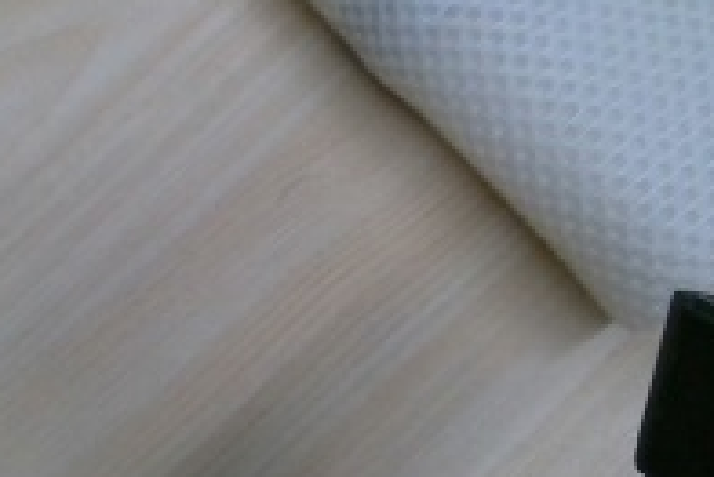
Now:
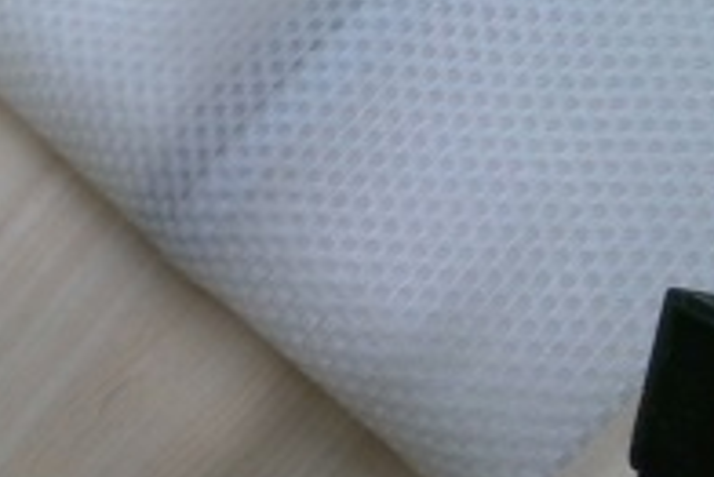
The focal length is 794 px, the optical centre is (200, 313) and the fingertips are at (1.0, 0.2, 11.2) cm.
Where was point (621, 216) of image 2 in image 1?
out of view
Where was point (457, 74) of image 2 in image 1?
out of view
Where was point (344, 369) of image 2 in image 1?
[522, 180]
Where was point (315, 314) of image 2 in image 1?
[500, 127]
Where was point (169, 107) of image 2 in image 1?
out of view
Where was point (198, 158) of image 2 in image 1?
out of view
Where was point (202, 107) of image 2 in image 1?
out of view
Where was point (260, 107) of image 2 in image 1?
out of view
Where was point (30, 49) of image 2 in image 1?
out of view
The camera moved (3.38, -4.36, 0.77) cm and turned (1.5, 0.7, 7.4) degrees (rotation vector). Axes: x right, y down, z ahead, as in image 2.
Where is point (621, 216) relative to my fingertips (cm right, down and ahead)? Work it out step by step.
In image 1: out of view, so can't triangulate
Estimated depth ≈ 14.9 cm
Right of the camera = (x - centre x) × depth / focal length = (621 - 200) × 14.9 / 794 = 7.9 cm
Down from the camera = (y - centre y) × depth / focal length = (216 - 313) × 14.9 / 794 = -1.8 cm
From the fingertips = (right, down, depth) - fingertips = (7.9, -1.8, 14.9) - (1.0, 0.2, 11.2) = (6.9, -2.0, 3.7) cm
Between the fingers? no
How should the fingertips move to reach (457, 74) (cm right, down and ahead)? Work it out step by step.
In image 1: out of view, so can't triangulate
Estimated depth ≈ 15.7 cm
Right of the camera = (x - centre x) × depth / focal length = (457 - 200) × 15.7 / 794 = 5.1 cm
Down from the camera = (y - centre y) × depth / focal length = (74 - 313) × 15.7 / 794 = -4.7 cm
From the fingertips = (right, down, depth) - fingertips = (5.1, -4.7, 15.7) - (1.0, 0.2, 11.2) = (4.1, -4.9, 4.5) cm
Between the fingers? no
